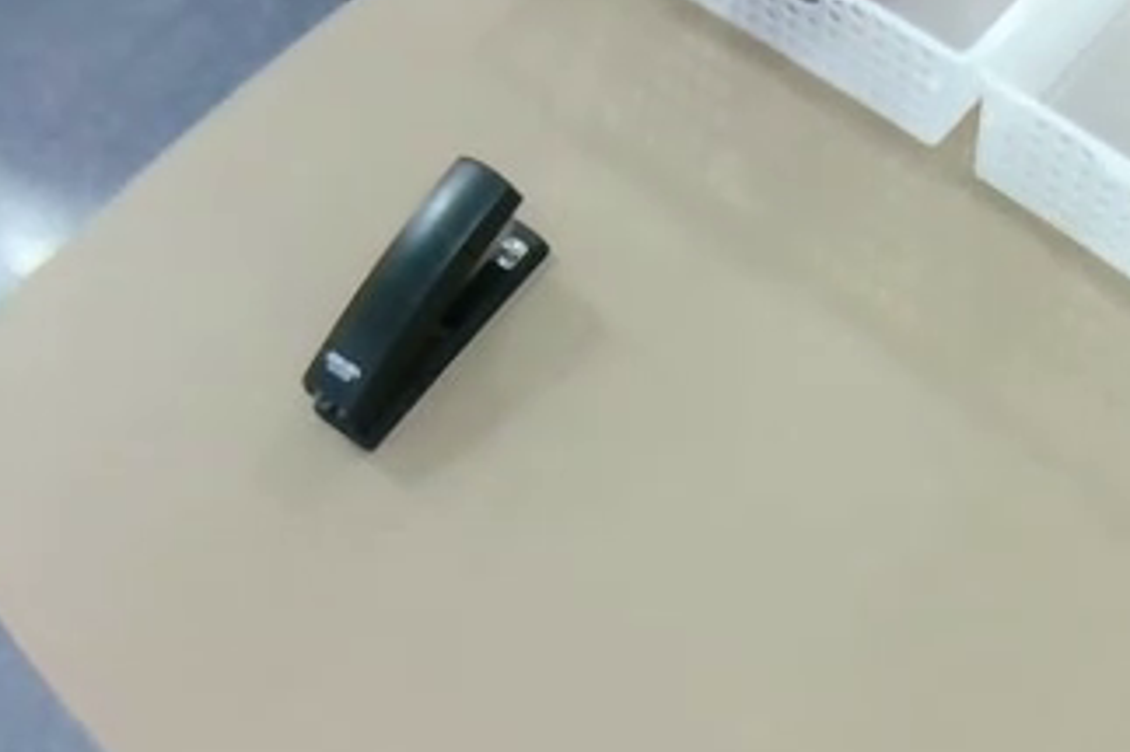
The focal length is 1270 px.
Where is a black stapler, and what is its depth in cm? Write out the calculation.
Position in the image: (463, 250)
Endpoints: (330, 420), (514, 191)
Span in the image = √((514 − 330)² + (420 − 191)²) = 294 px
Real span ≈ 11.6 cm
Depth = focal length × real span / span in the image = 1270 × 11.6 / 294 = 50.1 cm
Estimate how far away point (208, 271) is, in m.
0.55
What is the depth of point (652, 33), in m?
0.60
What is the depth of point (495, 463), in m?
0.51
